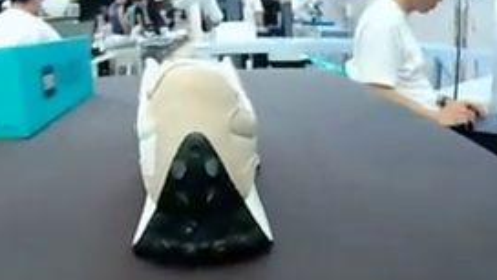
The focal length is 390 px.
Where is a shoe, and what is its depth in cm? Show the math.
Location: (205, 215)
Opposite edges: (202, 61), (202, 264)
Span in pixels = 264 - 61 = 203 px
Real span ~ 12.6 cm
Depth = focal length * real span / span in pixels = 390 * 12.6 / 203 = 24.2 cm
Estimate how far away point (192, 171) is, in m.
0.217
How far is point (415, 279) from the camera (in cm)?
21.3
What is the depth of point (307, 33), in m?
5.966
